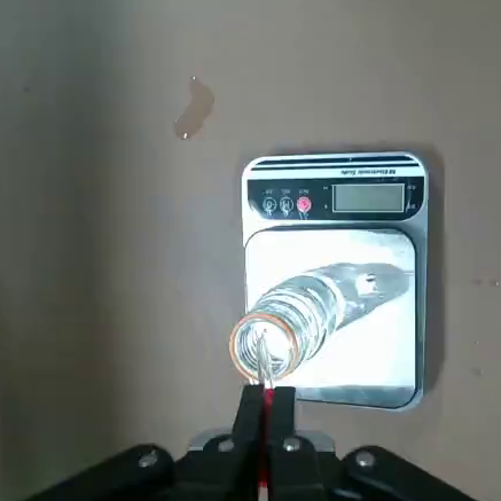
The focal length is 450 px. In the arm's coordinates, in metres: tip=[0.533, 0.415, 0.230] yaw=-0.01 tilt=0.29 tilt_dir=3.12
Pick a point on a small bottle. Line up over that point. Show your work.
Small bottle: at (288, 325)
Spot straight below the gripper: (357, 294)
Error right in the image: about -0.025 m
Error up in the image: about 0.001 m
Image right, in the arm's axes = (cos(yaw), sin(yaw)) = (cos(-0.01), sin(-0.01)) = (1.000, -0.010)
Image up, in the arm's axes = (-sin(yaw), cos(yaw)) = (0.010, 1.000)
Move = error right * image right + error up * image up = -0.025 * (1.000, -0.010) + 0.001 * (0.010, 1.000) = (-0.025, 0.001) m
Target = tip + move = (0.533, 0.415) + (-0.025, 0.001) = (0.508, 0.416) m
Distance to move = sqrt((-0.025)^2 + 0.001^2) = 0.025 m
Lined up already (within 0.02 m)? 0.025 >= 0.02, so no
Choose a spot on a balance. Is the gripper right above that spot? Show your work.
Balance: at (315, 210)
Spot straight below the gripper: (357, 294)
Error right in the image: about -0.036 m
Error up in the image: about 0.064 m
Image right, in the arm's axes = (cos(yaw), sin(yaw)) = (cos(-0.01), sin(-0.01)) = (1.000, -0.010)
Image up, in the arm's axes = (-sin(yaw), cos(yaw)) = (0.010, 1.000)
Move = error right * image right + error up * image up = -0.036 * (1.000, -0.010) + 0.064 * (0.010, 1.000) = (-0.035, 0.064) m
Target = tip + move = (0.533, 0.415) + (-0.035, 0.064) = (0.498, 0.479) m
Distance to move = sqrt((-0.035)^2 + 0.064^2) = 0.073 m
Lined up (within 0.02 m)? 0.073 >= 0.02, so no
